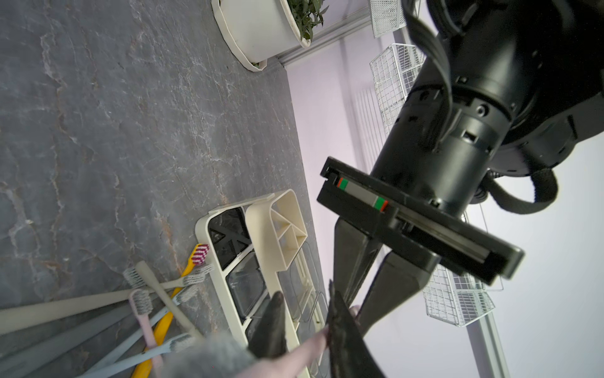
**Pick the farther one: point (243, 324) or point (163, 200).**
Point (243, 324), by depth.

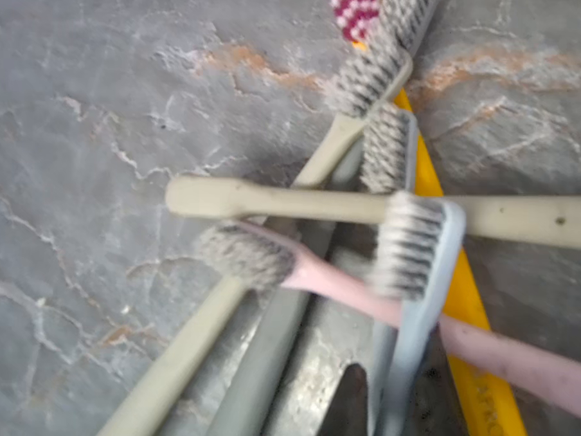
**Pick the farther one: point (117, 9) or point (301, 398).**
Point (117, 9), by depth.

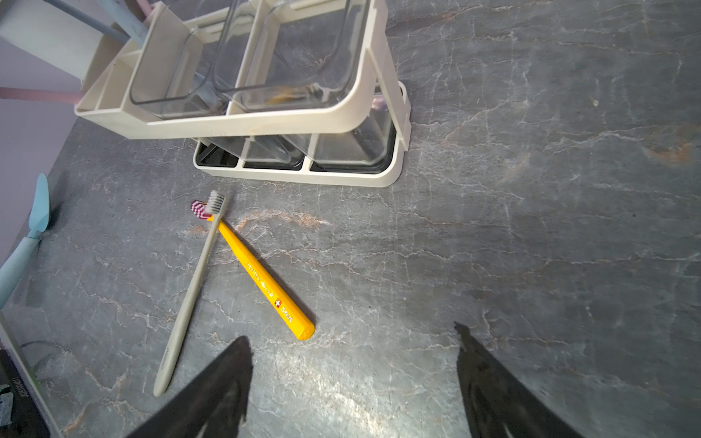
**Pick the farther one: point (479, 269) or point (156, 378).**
Point (156, 378), by depth.

